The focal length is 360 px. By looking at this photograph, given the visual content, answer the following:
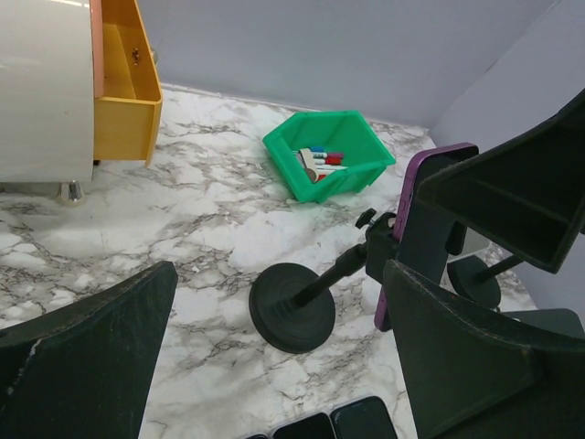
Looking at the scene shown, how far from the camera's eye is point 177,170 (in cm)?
47.7

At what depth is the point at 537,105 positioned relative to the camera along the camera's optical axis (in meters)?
0.716

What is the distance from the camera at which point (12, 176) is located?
29.8 centimetres

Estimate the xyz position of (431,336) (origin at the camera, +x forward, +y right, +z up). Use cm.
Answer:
(9.8, 3.7, -3.1)

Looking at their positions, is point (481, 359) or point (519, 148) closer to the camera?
point (481, 359)

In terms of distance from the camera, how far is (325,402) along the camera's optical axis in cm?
39.7

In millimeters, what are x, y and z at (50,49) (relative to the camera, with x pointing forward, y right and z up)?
(225, -156, 111)

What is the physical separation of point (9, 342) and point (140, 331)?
0.048 meters

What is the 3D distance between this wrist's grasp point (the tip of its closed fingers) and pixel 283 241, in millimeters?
345

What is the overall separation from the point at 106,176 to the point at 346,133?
38.8 cm

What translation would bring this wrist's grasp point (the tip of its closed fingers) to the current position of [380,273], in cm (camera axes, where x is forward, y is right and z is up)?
(11.0, 6.8, -1.7)

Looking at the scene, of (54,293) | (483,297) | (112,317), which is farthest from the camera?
(483,297)

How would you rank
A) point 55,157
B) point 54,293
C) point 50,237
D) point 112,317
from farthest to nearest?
point 50,237, point 54,293, point 55,157, point 112,317

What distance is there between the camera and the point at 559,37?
2.222 ft

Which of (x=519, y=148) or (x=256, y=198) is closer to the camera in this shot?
(x=519, y=148)

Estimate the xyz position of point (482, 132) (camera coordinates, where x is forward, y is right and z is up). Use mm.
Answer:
(810, 425, 209)

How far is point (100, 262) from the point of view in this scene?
1.205 ft

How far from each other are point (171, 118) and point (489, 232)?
1.547 ft

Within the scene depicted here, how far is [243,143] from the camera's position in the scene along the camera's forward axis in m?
0.563

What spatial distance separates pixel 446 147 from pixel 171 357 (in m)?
0.308

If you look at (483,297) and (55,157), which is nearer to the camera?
(55,157)

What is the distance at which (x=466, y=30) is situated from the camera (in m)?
0.669

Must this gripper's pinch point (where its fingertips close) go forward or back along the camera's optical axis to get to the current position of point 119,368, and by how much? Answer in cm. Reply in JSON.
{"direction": "back", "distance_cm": 4.8}

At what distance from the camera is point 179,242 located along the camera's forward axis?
1.382 ft

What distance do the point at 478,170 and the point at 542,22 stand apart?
0.753 metres

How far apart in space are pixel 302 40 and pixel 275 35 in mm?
48

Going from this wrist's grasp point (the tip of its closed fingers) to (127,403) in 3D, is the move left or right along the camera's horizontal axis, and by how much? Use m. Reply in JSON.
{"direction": "left", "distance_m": 0.044}
